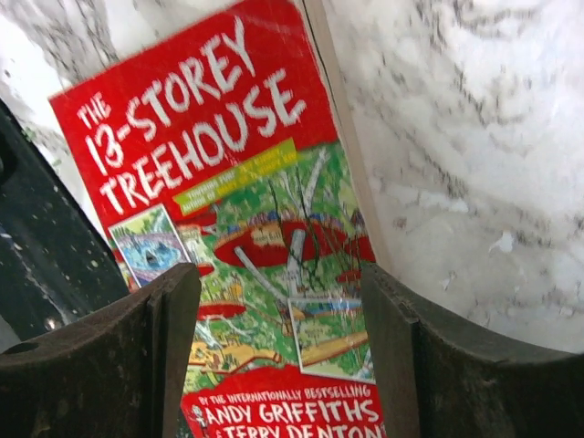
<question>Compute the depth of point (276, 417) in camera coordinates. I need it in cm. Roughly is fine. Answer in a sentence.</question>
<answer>In this image, the depth of point (276, 417) is roughly 19 cm.</answer>
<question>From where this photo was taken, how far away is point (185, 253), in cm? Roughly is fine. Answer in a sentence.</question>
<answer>The distance between the lens and point (185, 253) is 18 cm.</answer>
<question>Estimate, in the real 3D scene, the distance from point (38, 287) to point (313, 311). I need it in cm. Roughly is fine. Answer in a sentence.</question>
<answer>Point (313, 311) lies at a distance from point (38, 287) of about 19 cm.</answer>
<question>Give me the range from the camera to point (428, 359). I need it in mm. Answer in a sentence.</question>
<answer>The camera is separated from point (428, 359) by 74 mm.</answer>
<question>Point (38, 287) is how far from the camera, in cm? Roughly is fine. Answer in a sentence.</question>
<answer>Relative to the camera, point (38, 287) sits at a depth of 25 cm.</answer>
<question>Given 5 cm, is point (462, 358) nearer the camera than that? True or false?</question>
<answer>False</answer>
